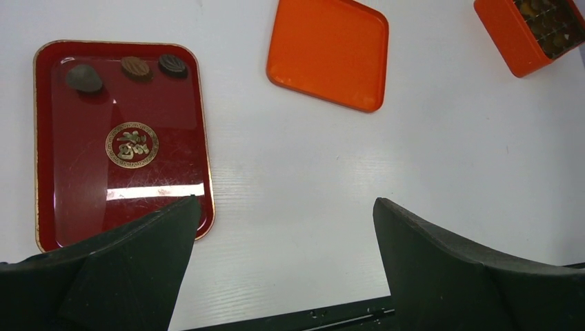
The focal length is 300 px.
[request] After spinning the image a half circle, would the red tray at column 100, row 189 lie right or left of centre?
A. left
B. right
[reply] B. right
[request] Would a gripper nudging the red tray at column 100, row 189 straight to the image's vertical midline push it left or right?
A. right
B. left
[reply] A. right
